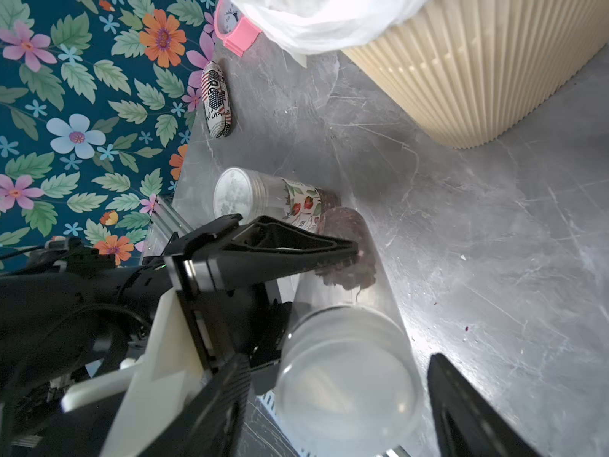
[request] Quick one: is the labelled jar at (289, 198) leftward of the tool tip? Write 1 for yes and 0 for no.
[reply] 1
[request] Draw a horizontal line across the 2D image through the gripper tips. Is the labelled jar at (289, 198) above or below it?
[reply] above
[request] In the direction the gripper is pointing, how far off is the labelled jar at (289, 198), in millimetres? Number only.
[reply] 208
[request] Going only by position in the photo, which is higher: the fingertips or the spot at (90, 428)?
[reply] the fingertips
